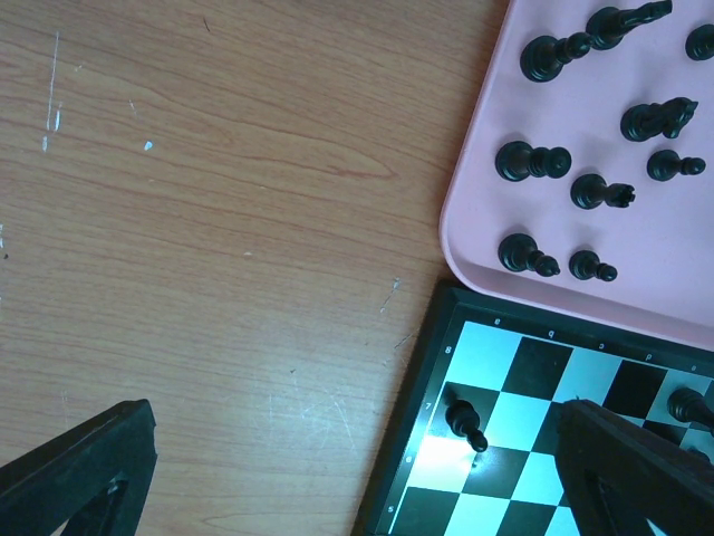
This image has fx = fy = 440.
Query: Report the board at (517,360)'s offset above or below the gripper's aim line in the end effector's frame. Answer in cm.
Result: down by 6.4 centimeters
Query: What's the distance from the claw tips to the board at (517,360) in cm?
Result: 15.3 centimeters
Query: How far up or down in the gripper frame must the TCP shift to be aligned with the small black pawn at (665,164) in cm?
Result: up by 2.8 centimeters
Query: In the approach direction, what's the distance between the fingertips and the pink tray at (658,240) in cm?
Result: 14.9 centimeters
